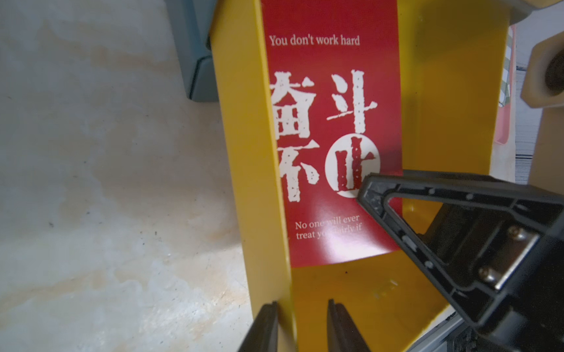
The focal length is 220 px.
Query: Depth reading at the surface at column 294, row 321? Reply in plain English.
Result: Close to 80 millimeters.
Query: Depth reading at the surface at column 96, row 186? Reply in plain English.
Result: Close to 151 millimeters.
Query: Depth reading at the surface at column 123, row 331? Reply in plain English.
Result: Close to 157 millimeters.
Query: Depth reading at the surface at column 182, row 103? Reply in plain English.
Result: Close to 175 millimeters.
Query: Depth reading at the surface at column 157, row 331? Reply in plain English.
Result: Close to 166 millimeters.
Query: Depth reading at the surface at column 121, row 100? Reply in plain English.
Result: Close to 158 millimeters.
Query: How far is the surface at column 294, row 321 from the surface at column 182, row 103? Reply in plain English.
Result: 161 millimeters or so.
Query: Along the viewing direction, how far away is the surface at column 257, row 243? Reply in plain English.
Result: I'd estimate 101 millimeters.
